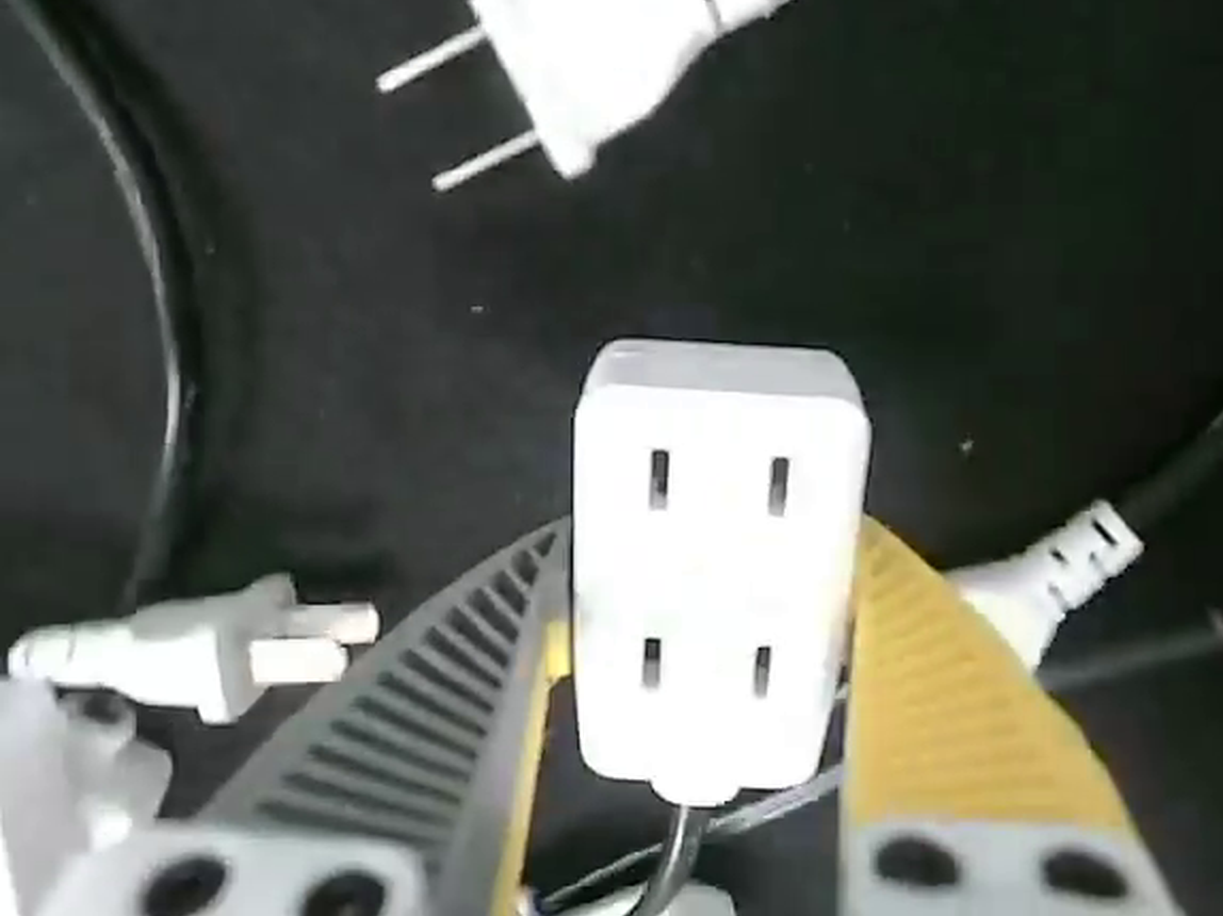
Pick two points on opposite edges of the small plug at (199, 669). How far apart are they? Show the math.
Real size ≈ 1.8 cm
Endpoints: (184, 602), (212, 722)
Size in pixels = √((212 - 184)² + (722 - 602)²) = 123 px
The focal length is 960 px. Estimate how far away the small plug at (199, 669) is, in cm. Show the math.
Depth = focal length × real size / size in pixels = 960 × 1.8 / 123 = 14.0 cm
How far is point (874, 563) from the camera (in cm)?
11.6
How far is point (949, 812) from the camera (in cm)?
7.8
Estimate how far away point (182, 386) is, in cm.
13.8
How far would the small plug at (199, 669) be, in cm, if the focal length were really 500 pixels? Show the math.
Depth = focal length × real size / size in pixels = 500 × 1.8 / 123 = 7.3 cm
